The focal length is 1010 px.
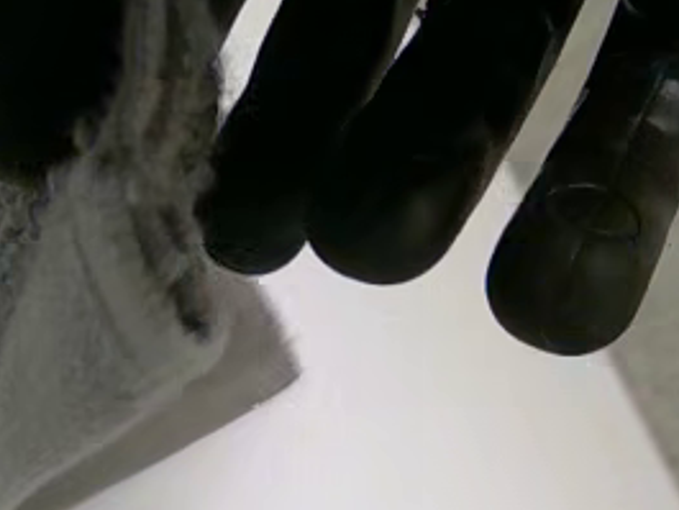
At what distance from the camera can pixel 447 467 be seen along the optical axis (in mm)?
487

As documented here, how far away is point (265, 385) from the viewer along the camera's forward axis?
0.406 metres

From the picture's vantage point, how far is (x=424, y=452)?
18.84 inches

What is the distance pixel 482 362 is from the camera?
22.55 inches

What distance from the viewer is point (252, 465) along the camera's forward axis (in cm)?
38.0

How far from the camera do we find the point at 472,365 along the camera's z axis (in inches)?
22.10

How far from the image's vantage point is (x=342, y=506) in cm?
41.0

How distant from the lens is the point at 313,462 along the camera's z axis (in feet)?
1.344
